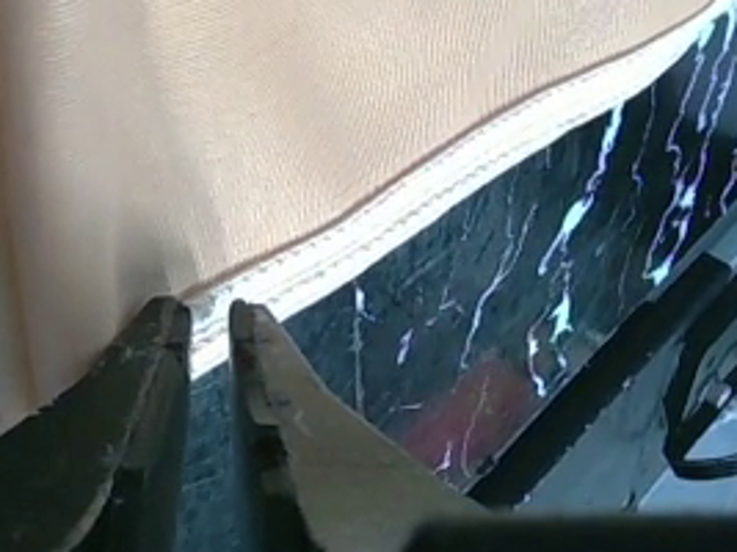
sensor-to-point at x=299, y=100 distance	152 mm
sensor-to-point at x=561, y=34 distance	208 mm
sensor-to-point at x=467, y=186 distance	205 mm
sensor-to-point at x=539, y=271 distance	265 mm
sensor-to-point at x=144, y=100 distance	126 mm
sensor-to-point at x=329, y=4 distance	147 mm
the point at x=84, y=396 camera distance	102 mm
